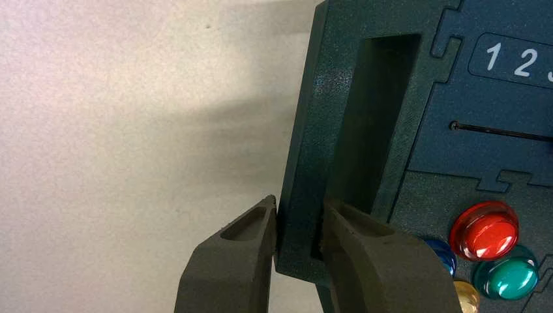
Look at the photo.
### hey which is further back, the spot at pixel (157,75) or the spot at pixel (332,279)
Answer in JSON.
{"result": "spot at pixel (157,75)"}

### hey which is further back, the spot at pixel (492,237) or the spot at pixel (179,74)
Answer in JSON.
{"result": "spot at pixel (179,74)"}

### hey which is further back, the spot at pixel (390,115) or the spot at pixel (205,137)
Answer in JSON.
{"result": "spot at pixel (205,137)"}

### the depth at the spot at pixel (210,132) in centimetres? Answer in JSON.
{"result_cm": 18.2}

### Distance from the spot at pixel (390,115) to the spot at pixel (179,74) in centimetres? Answer in JSON.
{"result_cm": 12.0}

### Distance, the spot at pixel (210,132) to the spot at pixel (492,237) in centimetres? Answer in JSON.
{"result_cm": 15.8}

### So how far is the spot at pixel (205,137) from the spot at pixel (157,75) in centimetres? Answer in JSON.
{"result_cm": 4.7}

